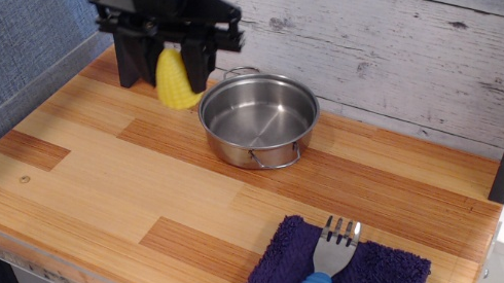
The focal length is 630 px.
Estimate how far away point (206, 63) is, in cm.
40.7
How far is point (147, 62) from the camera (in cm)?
42.9
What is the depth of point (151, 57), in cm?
43.4
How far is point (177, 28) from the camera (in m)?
0.41
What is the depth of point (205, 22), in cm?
38.3
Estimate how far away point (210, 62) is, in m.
0.44
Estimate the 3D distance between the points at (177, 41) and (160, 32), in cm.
1.2
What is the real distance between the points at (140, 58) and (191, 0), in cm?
5.6
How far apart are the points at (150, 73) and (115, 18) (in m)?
0.04
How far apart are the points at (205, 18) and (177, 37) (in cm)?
3.2
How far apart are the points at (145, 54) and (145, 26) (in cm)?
2.1
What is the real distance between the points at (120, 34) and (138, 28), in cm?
1.2
